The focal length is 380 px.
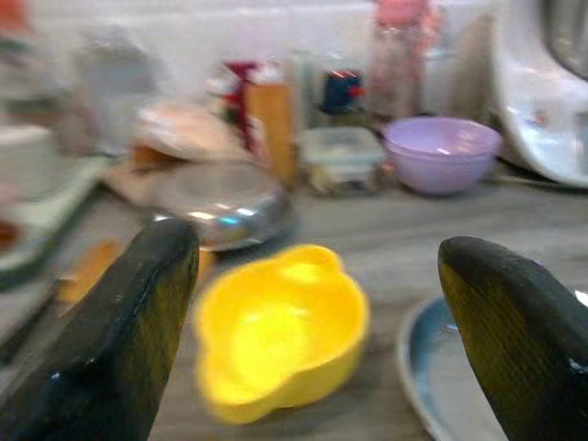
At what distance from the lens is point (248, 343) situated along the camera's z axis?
25.9 centimetres

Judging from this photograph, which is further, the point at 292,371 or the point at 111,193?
the point at 111,193

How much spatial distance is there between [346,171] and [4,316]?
387mm

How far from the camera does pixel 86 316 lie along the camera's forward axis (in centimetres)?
6.0

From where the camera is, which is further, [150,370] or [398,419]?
[398,419]

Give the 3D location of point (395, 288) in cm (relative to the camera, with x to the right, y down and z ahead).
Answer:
(8.9, 6.4, 33.0)

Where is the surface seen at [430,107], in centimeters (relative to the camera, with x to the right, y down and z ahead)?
(24.1, -19.5, 65.8)

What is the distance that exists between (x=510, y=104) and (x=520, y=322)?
531 mm

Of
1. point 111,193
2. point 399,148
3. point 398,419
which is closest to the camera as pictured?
point 398,419

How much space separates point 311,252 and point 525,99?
0.407m

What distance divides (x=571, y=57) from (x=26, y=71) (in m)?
0.800

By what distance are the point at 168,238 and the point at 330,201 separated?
16.71 inches

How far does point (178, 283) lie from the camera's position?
0.085m

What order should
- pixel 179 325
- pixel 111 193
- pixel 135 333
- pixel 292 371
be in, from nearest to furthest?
pixel 135 333 → pixel 179 325 → pixel 292 371 → pixel 111 193

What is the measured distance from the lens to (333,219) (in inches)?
18.07

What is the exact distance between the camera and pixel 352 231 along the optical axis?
42.8cm

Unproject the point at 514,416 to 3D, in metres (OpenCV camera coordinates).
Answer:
(0.042, 0.039, 0.070)

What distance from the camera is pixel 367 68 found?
683 mm

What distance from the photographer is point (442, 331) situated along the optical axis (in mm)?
260

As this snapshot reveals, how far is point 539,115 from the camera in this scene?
0.492 m

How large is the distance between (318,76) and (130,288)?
68.1 cm

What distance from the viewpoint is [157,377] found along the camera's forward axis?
7.3cm
